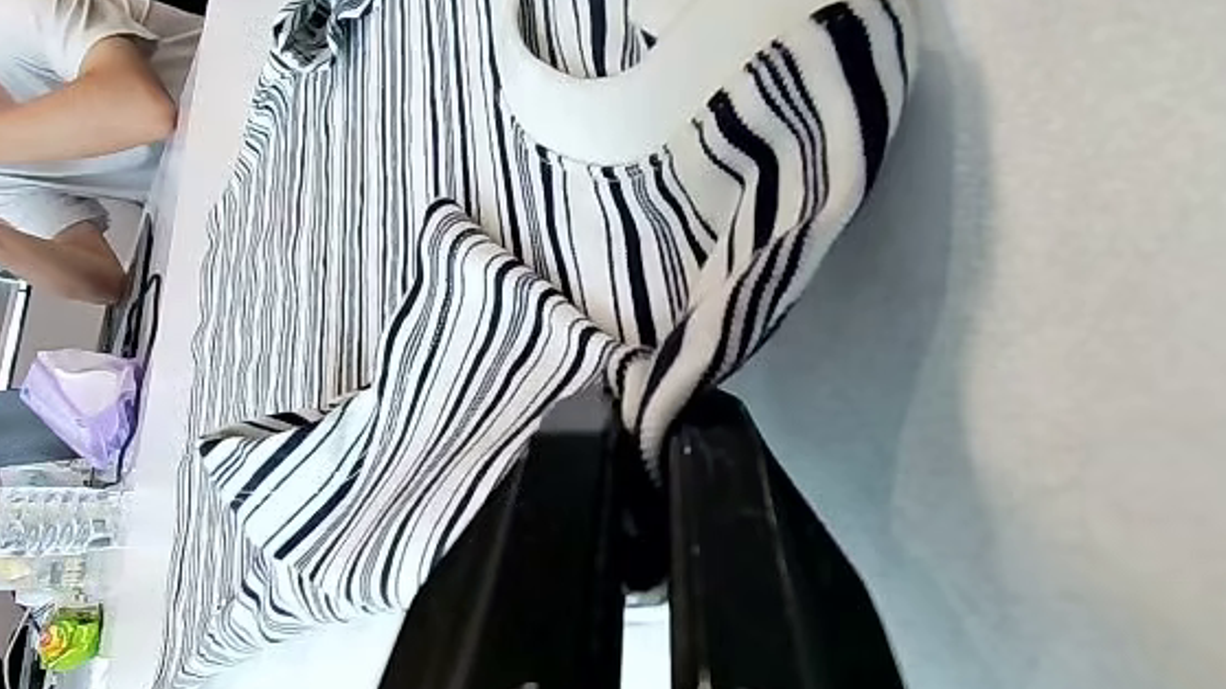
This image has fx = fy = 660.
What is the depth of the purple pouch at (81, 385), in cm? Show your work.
True size ~ 9.5 cm
Opposite edges: (69, 444), (89, 351)
Apparent size = sqrt((89 - 69)**2 + (444 - 351)**2) = 95 px
Depth = focal length * true size / apparent size = 660 * 9.5 / 95 = 66.0 cm
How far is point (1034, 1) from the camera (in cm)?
8.7
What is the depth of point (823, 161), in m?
0.09
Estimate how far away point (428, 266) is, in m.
0.17
